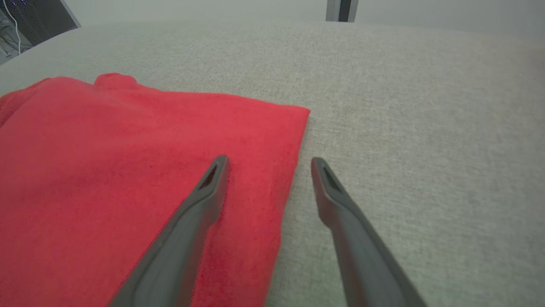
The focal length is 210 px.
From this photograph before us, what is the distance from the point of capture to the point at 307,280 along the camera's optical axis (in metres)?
0.098

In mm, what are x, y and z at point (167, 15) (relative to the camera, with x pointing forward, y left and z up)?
(687, 351, 454)

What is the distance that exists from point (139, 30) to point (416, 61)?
1.289ft

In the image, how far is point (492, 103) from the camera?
0.515 ft

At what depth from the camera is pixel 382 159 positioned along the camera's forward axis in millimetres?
131

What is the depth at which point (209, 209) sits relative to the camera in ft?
0.260

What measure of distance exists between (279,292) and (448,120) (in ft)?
0.528

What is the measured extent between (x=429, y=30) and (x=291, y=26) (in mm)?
178

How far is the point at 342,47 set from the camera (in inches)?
9.00

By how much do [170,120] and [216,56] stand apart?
133 millimetres

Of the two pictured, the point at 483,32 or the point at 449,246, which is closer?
the point at 449,246

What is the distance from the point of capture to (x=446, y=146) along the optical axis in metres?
0.134

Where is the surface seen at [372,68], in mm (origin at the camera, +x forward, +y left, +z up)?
(196, -96, 78)

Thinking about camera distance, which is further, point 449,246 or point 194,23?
point 194,23

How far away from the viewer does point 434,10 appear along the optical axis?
0.479 metres

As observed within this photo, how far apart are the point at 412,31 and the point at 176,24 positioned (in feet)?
1.136

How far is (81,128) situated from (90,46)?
0.284 meters

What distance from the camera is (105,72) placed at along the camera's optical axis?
0.767ft

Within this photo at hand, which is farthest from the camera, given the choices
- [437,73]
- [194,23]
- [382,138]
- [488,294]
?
[194,23]

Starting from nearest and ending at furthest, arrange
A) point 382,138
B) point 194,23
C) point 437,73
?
point 382,138 < point 437,73 < point 194,23

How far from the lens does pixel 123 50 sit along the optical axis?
0.902ft

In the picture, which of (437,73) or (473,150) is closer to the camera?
(473,150)

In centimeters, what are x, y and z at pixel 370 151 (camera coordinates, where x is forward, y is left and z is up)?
(13.5, -6.5, 0.0)
